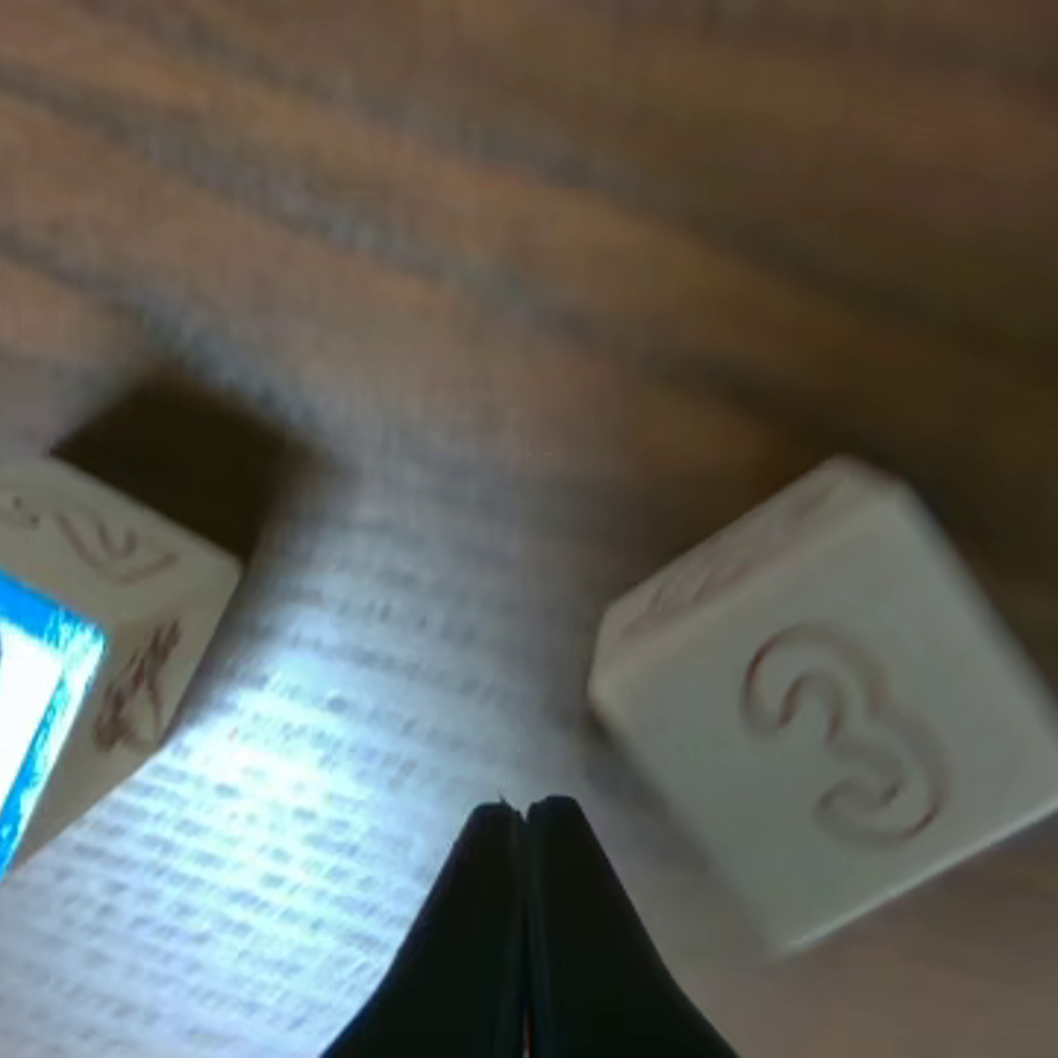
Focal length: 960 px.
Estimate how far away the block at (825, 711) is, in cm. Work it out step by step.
Real size ~ 3.0 cm
Edges: (675, 812), (986, 605)
Size in the image = sqrt((986 - 675)**2 + (812 - 605)**2) = 374 px
Depth = focal length * real size / size in the image = 960 * 3.0 / 374 = 7.7 cm
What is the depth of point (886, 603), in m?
0.07
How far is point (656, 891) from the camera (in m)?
0.11
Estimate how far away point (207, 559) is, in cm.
11.0
